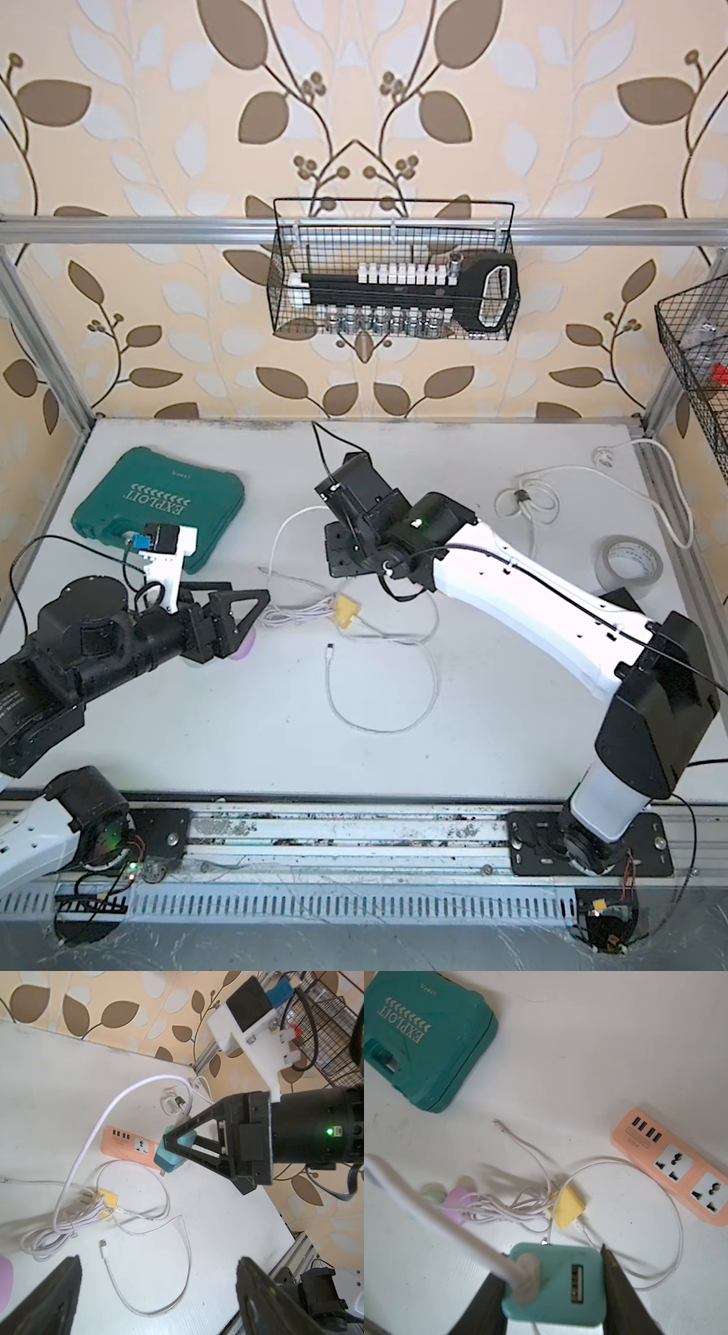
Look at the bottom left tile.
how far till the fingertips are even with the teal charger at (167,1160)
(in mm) About 141 millimeters.
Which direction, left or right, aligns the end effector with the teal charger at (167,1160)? Right.
